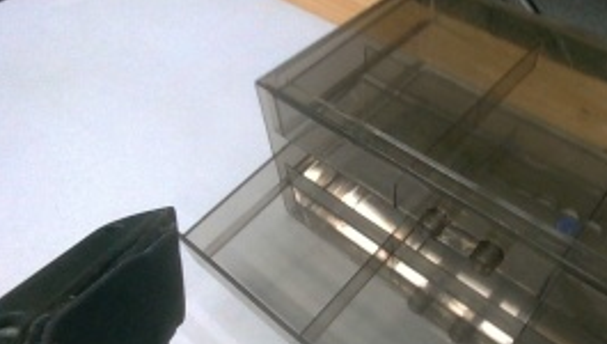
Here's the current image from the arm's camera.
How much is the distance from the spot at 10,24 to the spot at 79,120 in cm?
Approximately 17.5 centimeters
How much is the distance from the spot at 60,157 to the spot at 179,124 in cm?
Approximately 8.4 centimeters
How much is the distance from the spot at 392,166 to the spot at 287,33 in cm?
Approximately 27.4 centimeters
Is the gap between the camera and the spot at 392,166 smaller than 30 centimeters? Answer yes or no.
Yes
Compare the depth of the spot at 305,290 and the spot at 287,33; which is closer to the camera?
The spot at 305,290
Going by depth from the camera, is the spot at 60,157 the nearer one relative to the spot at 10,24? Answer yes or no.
Yes
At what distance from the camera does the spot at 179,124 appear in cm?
Approximately 38.4 centimeters
